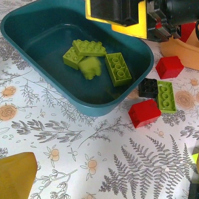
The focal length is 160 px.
shift to point the jaws at the orange tub seen at 195,56: Right 157 mm, up 12 mm
the orange tub seen at 195,56 forward separation from fingertips along the gripper's axis: 250 mm
